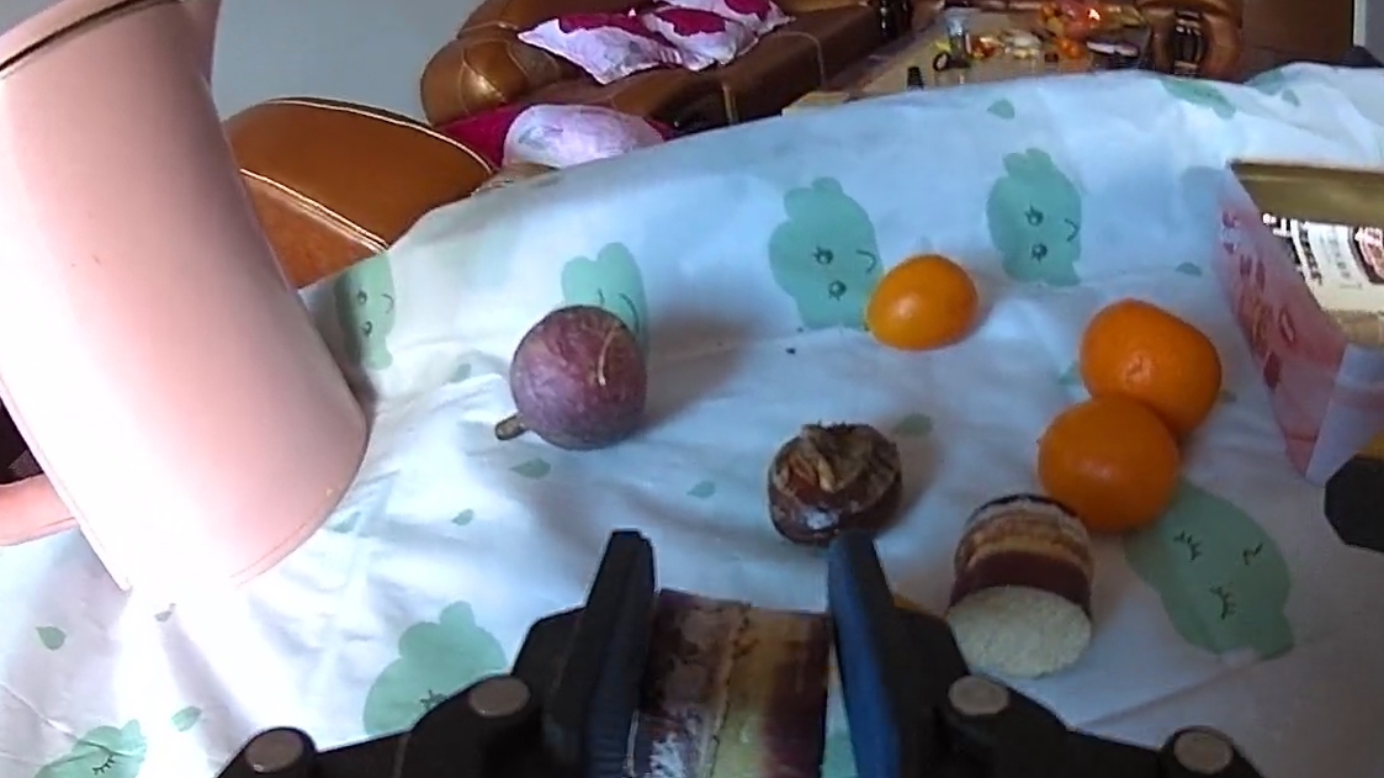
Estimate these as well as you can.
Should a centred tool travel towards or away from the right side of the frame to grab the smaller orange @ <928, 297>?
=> Towards
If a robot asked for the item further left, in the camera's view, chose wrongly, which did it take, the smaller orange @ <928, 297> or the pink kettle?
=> The smaller orange
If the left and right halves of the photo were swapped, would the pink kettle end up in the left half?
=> No
